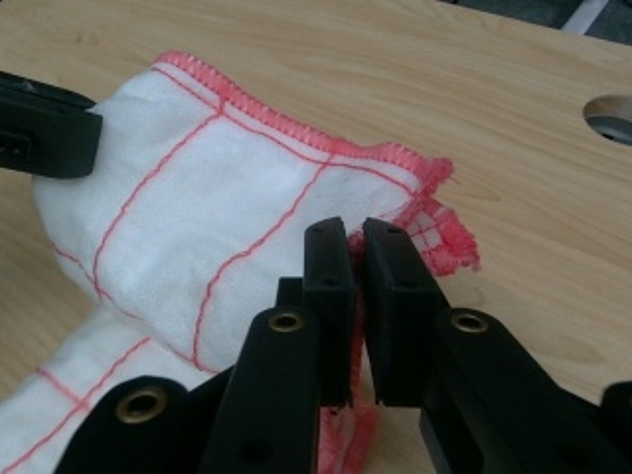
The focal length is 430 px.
The white cloth near (188, 216) or the wooden desk near (532, 228), which one's closer?
a. the white cloth
b. the wooden desk

a

How much distance lies between the wooden desk near (532, 228) and the white cloth near (188, 216), point to point?
a. 112 mm
b. 177 mm

b

Work out which of point (291, 60) and point (182, 182) is closer to the camera.
a. point (291, 60)
b. point (182, 182)

b

How far is point (536, 318) located from point (609, 364)?
a. 32 mm
b. 187 mm
c. 57 mm
d. 103 mm

a

If I'm looking through this camera, how far away is point (18, 447)?
a. 153 mm
b. 330 mm

a

How far are point (291, 60) and point (599, 218) from each other?
a. 473 mm
b. 234 mm

b

How much distance separates the camera from point (536, 318)?
a. 23 mm
b. 192 mm
c. 47 mm
d. 94 mm

b

Measure point (182, 182) to point (583, 162), straight line.
a. 144 mm
b. 228 mm

b

